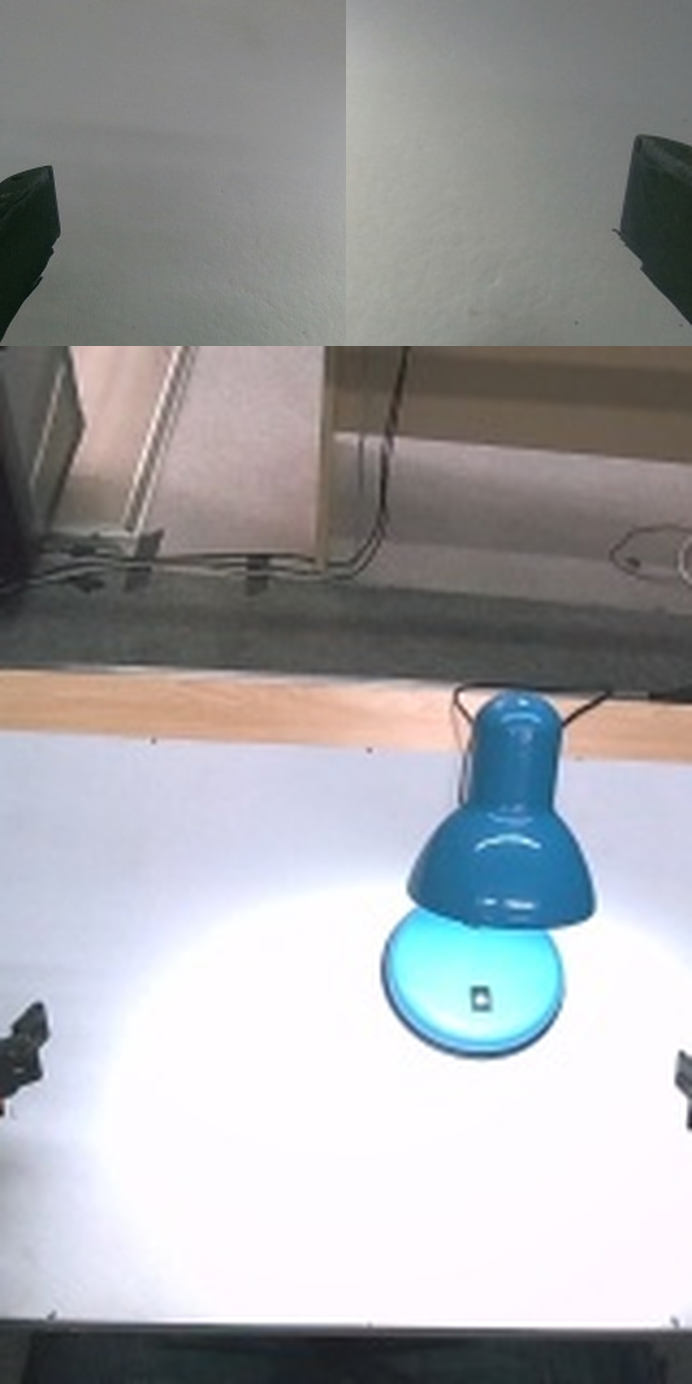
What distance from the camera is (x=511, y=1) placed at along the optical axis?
0.662 feet

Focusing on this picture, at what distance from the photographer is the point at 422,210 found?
145mm

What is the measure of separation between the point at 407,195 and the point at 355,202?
17mm

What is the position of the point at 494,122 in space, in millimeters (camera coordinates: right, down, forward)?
(-9, -18, 167)

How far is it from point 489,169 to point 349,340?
0.225 ft

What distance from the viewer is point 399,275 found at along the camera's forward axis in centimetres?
13.3

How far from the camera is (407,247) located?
5.44 inches

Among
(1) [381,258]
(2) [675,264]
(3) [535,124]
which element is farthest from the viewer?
(3) [535,124]

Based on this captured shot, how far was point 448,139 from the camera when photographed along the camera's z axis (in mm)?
160

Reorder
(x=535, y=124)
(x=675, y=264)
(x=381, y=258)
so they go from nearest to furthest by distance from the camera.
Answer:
(x=675, y=264)
(x=381, y=258)
(x=535, y=124)

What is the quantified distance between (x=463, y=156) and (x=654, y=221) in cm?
7.9

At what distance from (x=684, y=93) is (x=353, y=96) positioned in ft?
0.396

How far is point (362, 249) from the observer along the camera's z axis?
135 mm

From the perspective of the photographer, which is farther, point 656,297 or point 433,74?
point 433,74

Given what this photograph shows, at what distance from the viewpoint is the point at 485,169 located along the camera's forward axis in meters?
0.156

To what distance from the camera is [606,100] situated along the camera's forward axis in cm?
17.9

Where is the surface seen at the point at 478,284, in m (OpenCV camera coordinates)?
(-0.012, 0.032, 0.136)

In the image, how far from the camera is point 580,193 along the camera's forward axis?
0.157m

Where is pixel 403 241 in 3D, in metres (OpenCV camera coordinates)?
(-0.035, 0.021, 0.139)

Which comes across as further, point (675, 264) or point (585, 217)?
point (585, 217)

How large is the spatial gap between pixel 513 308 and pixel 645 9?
140 millimetres

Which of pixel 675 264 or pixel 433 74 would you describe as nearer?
pixel 675 264
